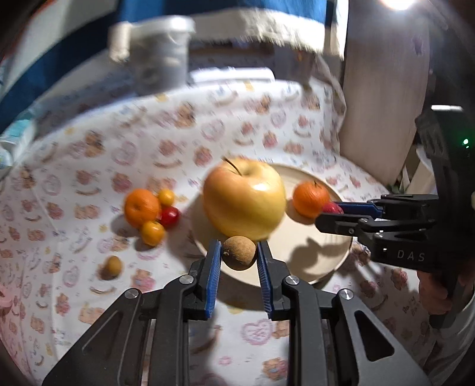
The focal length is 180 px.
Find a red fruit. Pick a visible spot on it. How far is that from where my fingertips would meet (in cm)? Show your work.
Where the fingertips would meet: at (236, 245), depth ~ 13.1 cm
Red fruit: at (170, 215), depth ~ 21.5 cm
Ahead = object depth - fingertip depth = 21.5 - 13.1 = 8.4 cm
Right of the fingertips ~ -8.1 cm
Down from the fingertips ~ -1.4 cm
Total distance = sqrt(ahead**2 + right**2 + down**2) = sqrt(8.4**2 + (-8.1)**2 + (-1.4)**2) = 11.8 cm
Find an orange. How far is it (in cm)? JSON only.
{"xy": [142, 205], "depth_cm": 19.5}
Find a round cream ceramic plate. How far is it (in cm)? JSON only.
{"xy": [312, 254], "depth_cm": 18.6}
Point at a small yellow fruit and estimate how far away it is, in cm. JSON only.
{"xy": [165, 196], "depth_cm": 22.9}
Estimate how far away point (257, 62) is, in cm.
34.3
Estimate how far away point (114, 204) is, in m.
0.233
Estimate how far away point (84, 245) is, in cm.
18.8
